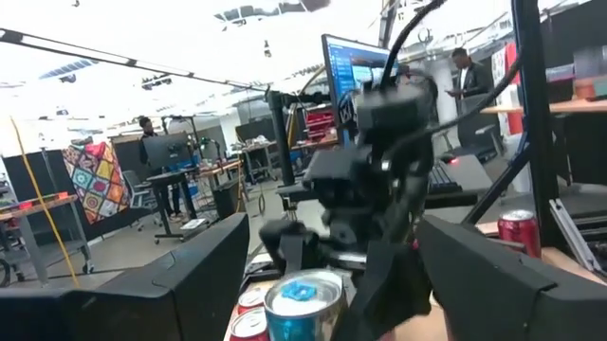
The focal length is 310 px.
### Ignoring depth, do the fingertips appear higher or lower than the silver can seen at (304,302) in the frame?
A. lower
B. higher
B. higher

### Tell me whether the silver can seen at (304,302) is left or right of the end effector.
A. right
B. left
B. left

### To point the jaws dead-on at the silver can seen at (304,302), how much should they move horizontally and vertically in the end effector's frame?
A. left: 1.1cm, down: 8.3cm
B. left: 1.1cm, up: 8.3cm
A. left: 1.1cm, down: 8.3cm

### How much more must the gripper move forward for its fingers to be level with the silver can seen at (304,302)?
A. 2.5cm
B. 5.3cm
B. 5.3cm

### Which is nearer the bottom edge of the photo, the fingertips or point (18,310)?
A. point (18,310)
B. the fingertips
A. point (18,310)

